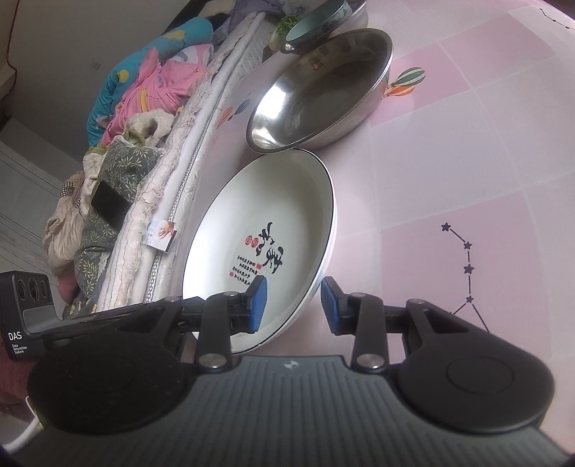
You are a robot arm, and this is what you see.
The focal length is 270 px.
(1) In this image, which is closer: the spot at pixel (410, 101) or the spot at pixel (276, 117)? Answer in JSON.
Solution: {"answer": "spot at pixel (410, 101)"}
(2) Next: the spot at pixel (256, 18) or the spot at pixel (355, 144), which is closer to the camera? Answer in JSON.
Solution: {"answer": "spot at pixel (355, 144)"}
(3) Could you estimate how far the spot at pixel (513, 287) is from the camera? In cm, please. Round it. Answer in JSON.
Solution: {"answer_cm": 10}
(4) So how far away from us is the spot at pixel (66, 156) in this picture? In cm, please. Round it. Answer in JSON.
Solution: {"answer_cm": 262}
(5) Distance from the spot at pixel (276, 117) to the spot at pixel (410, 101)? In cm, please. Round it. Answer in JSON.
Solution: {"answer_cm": 18}
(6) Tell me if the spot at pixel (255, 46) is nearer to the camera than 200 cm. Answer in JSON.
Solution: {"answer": true}
